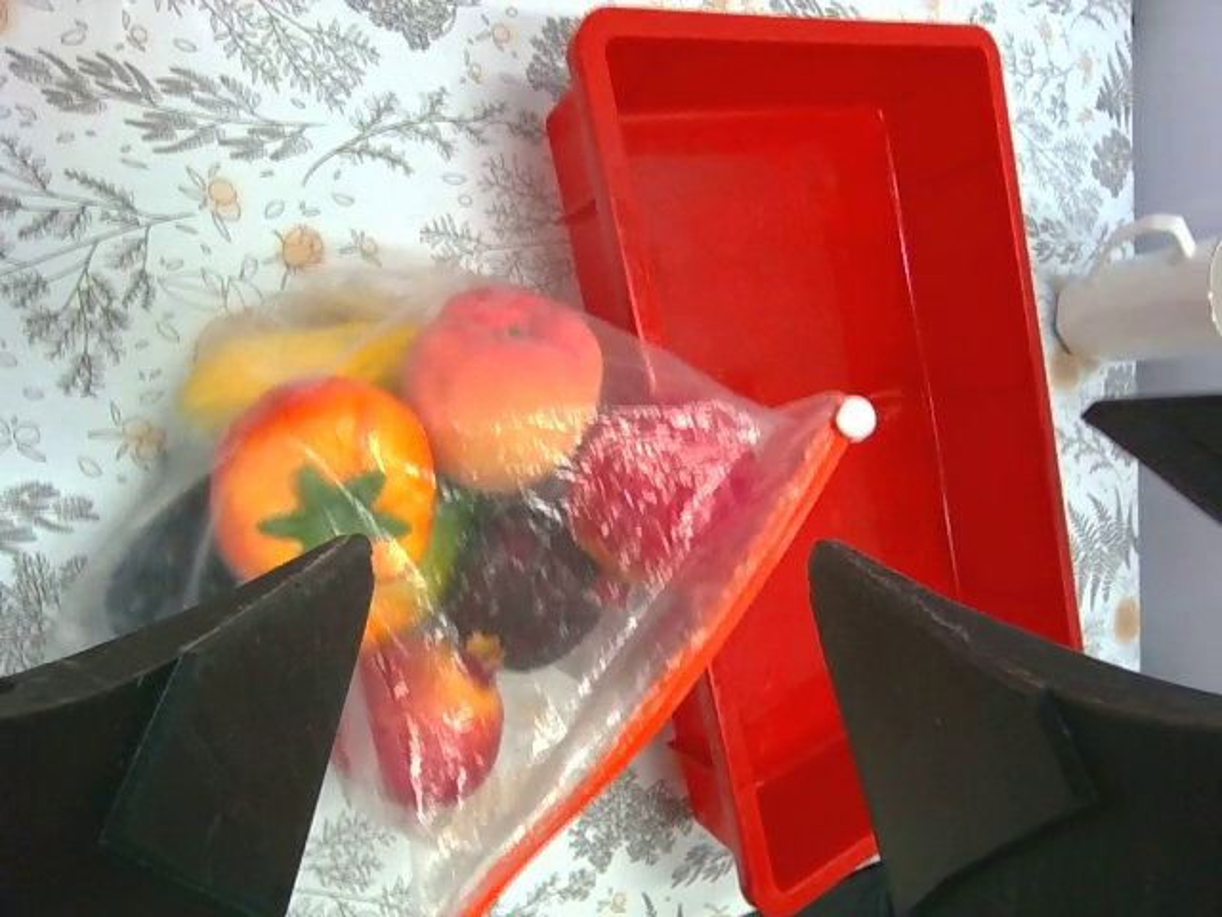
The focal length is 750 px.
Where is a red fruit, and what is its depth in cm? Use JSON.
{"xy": [659, 476], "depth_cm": 27.0}
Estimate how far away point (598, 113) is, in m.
0.32
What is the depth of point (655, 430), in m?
0.27
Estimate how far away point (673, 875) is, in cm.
43.1
